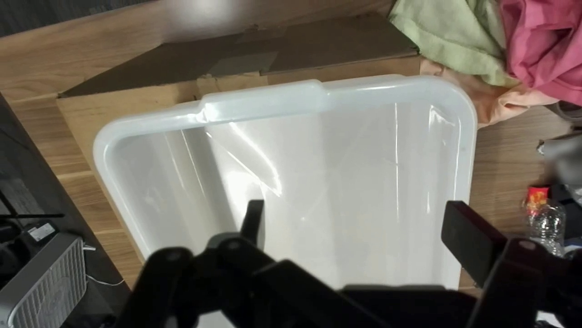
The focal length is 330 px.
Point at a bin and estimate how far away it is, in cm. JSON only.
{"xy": [263, 102], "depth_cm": 21.1}
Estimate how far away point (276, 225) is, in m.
0.395
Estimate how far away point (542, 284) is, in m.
0.089
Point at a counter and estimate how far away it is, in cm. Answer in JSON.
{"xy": [504, 182], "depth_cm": 63.9}
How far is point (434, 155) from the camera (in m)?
0.257
